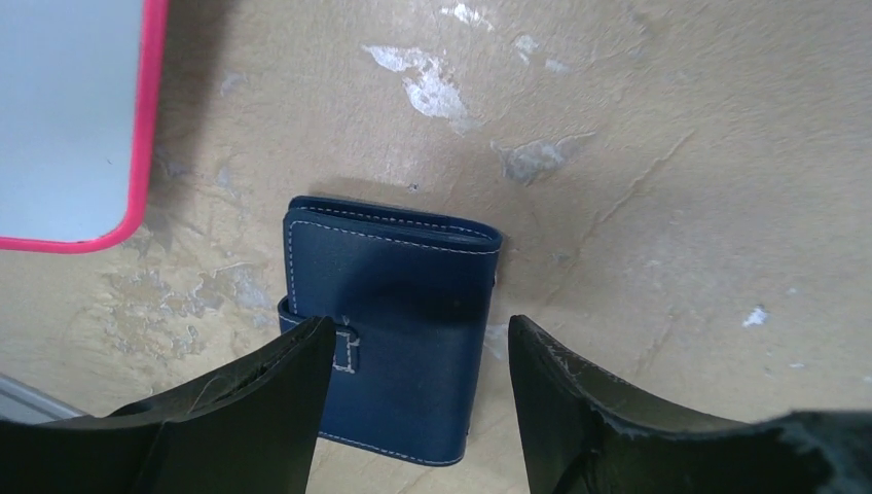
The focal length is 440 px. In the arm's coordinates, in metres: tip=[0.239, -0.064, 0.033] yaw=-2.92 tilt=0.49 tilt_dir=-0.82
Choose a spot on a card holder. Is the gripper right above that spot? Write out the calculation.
Card holder: pixel (392, 268)
Where the gripper would land: (422, 321)
Gap right in the image ≈ -0.010 m
Gap up in the image ≈ 0.020 m
Image right, in the arm's axes = (cos(yaw), sin(yaw)) = (cos(-2.92), sin(-2.92)) = (-0.976, -0.220)
Image up, in the arm's axes = (-sin(yaw), cos(yaw)) = (0.220, -0.976)
Move = gap right · image right + gap up · image up = -0.010 · (-0.976, -0.220) + 0.020 · (0.220, -0.976) = (0.014, -0.017) m
New position = tip + move = (0.239, -0.064) + (0.014, -0.017) = (0.253, -0.081) m
Distance to move = √(0.014² + (-0.017)²) = 0.022 m
Lined up (within 0.02 m)? 0.022 ≥ 0.02, so no
